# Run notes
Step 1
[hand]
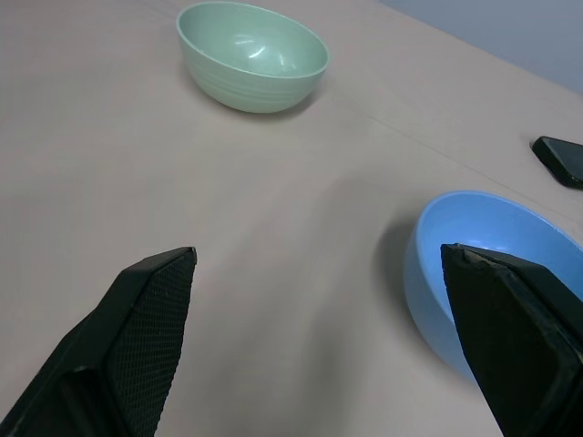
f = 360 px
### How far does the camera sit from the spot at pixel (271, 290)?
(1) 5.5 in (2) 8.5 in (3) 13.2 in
2

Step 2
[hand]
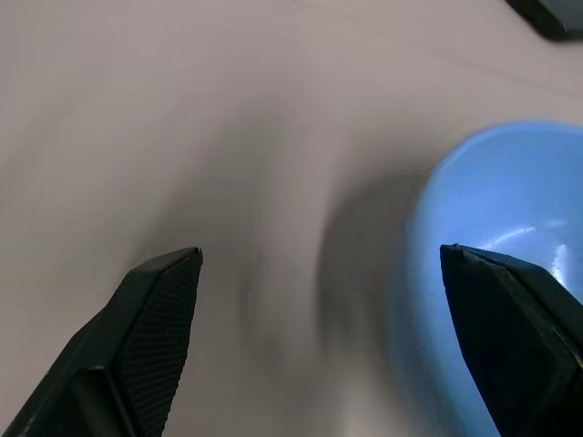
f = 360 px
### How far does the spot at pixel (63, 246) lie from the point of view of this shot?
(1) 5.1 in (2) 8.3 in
1

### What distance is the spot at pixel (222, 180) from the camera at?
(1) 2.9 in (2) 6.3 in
2

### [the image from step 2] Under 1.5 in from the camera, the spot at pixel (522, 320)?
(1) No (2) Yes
1

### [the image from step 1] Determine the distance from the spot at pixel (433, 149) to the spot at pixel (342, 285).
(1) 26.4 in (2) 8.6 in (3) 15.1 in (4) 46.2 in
2

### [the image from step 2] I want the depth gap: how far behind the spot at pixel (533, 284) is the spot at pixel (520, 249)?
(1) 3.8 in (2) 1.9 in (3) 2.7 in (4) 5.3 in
1

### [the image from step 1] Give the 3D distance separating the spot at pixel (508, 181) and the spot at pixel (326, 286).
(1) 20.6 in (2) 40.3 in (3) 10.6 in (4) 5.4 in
3

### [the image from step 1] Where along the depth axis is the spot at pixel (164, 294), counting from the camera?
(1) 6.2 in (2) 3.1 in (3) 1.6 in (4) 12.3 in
2

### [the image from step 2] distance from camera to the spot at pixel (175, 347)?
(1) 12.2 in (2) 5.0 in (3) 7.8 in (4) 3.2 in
4

